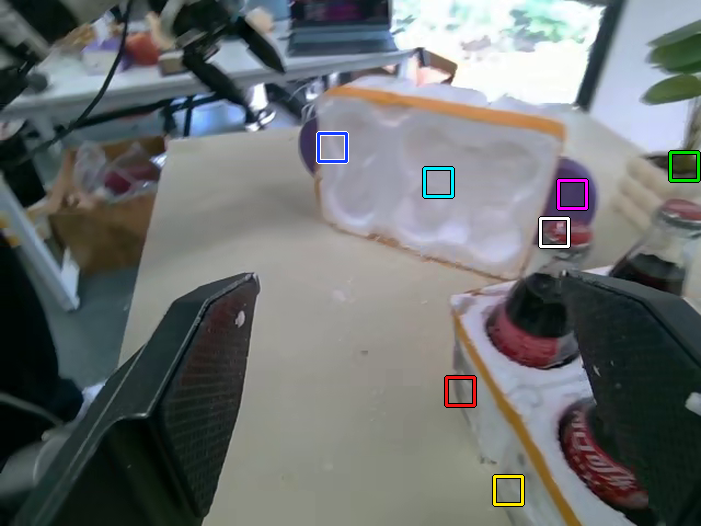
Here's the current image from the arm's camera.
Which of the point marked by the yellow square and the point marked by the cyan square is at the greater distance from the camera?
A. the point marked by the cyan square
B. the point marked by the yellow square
A.
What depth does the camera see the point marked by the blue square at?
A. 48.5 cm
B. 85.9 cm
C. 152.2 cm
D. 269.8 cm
A.
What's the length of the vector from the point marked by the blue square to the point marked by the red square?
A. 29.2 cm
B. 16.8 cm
A.
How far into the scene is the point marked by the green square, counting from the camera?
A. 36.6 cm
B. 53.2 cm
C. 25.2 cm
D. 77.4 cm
B.
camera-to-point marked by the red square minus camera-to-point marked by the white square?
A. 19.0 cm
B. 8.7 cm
B.
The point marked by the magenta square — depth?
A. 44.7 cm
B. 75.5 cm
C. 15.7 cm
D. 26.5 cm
A.
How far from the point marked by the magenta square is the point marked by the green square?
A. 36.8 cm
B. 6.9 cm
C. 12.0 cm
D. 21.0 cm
D.
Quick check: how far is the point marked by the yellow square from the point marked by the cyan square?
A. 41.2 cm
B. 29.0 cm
B.
